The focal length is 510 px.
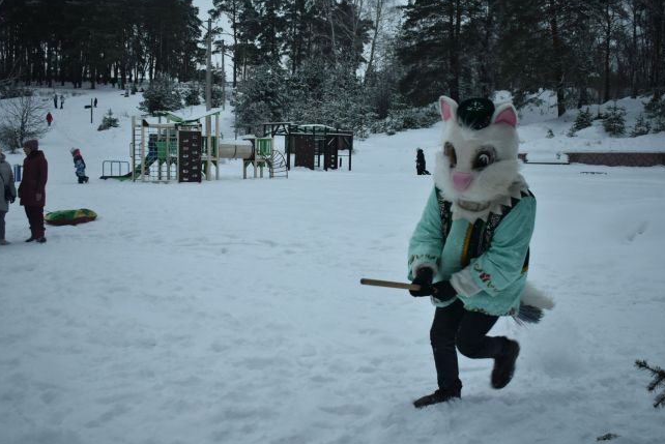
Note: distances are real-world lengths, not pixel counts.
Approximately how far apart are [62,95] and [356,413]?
146 feet

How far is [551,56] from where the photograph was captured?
28.2 metres

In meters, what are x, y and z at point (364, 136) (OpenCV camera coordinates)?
(2.02, -5.48, 32.79)

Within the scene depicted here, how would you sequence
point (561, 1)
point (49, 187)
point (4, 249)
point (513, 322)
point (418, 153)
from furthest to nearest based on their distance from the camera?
point (561, 1), point (418, 153), point (49, 187), point (4, 249), point (513, 322)

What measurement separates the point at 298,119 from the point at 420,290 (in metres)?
33.5

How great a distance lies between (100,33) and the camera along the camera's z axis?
48933 mm

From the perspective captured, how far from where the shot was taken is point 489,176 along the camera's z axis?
260 centimetres

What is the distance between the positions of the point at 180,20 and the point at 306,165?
41.4 meters

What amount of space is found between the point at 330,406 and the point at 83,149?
29090 mm

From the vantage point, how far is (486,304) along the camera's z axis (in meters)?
2.71

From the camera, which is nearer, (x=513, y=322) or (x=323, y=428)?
(x=323, y=428)

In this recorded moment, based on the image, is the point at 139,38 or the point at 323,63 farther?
the point at 139,38

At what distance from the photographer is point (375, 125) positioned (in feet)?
110

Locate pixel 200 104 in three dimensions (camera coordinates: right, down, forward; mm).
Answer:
(-11925, -10662, 46399)

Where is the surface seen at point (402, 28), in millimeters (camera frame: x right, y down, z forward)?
(4793, -13269, 35280)

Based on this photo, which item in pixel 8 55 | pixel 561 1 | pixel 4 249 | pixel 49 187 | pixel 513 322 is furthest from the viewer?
pixel 8 55

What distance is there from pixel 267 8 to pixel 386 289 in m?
50.6

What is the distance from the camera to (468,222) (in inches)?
109

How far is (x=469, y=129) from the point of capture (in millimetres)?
2674

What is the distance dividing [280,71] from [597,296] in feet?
120

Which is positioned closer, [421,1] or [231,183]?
[231,183]

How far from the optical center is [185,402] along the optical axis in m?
3.07

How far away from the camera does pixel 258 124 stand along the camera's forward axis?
31.1m
